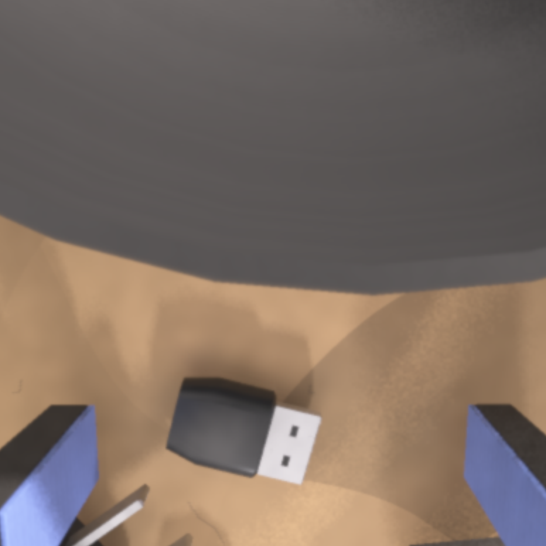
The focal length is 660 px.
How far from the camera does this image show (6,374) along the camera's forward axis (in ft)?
0.415

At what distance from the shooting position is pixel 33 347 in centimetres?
12.5

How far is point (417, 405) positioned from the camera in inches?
4.96

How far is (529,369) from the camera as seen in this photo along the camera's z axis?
124mm

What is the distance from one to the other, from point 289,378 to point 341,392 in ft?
0.034

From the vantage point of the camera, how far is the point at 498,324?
0.123 metres

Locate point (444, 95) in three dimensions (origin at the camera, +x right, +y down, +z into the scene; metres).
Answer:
(0.024, -0.025, 0.095)

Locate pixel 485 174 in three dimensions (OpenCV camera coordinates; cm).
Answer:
(2.6, -1.2, 8.1)

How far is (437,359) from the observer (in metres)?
0.124

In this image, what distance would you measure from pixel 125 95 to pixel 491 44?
5.3 centimetres

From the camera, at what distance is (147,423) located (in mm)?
128

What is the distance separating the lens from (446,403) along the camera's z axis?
12.6 cm

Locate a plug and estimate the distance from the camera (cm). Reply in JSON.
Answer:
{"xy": [242, 429], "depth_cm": 11.9}
